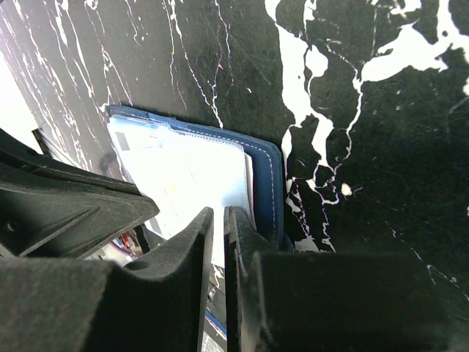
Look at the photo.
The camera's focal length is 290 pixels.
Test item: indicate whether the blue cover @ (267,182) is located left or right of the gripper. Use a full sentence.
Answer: The blue cover is positioned to the gripper's right.
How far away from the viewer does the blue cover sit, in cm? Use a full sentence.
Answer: Along the camera's viewing axis, the blue cover is 12.2 cm out.
